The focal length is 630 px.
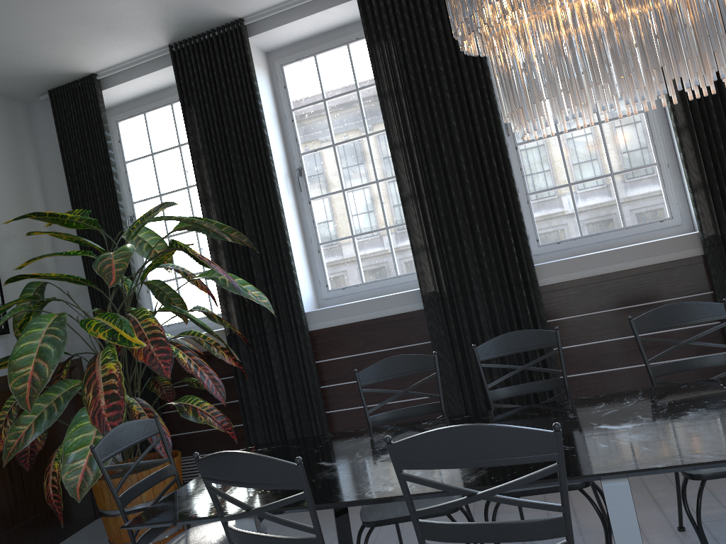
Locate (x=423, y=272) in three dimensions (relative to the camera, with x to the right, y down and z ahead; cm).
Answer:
(39, 16, 401)

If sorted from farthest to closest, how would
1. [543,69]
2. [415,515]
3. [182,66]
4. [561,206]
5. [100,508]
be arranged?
1. [182,66]
2. [561,206]
3. [100,508]
4. [543,69]
5. [415,515]

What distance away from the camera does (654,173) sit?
157 inches

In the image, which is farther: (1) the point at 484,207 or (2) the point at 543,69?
(1) the point at 484,207

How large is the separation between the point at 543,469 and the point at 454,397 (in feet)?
8.57

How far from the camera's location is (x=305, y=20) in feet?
14.4

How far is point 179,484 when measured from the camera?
2727 mm

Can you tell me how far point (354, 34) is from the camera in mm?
4561

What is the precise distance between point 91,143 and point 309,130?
168 cm

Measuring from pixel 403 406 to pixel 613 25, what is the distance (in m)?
2.74

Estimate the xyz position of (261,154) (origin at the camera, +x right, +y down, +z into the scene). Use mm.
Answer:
(-703, -641, 4371)

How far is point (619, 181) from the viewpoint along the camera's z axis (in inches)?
159

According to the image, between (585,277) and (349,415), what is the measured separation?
178 cm

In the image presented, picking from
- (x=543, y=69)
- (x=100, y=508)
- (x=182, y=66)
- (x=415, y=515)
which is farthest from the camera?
(x=182, y=66)

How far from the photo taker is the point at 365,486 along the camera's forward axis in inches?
76.6

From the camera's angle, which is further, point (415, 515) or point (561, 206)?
point (561, 206)

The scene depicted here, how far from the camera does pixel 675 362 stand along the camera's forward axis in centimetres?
269

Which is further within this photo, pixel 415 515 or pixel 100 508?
pixel 100 508

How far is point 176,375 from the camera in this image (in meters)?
4.66

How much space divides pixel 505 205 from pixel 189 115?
7.60 feet

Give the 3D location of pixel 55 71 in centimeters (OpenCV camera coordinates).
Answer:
(-225, -128, 460)

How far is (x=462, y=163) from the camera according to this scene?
12.8 ft

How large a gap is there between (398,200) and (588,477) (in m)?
3.02
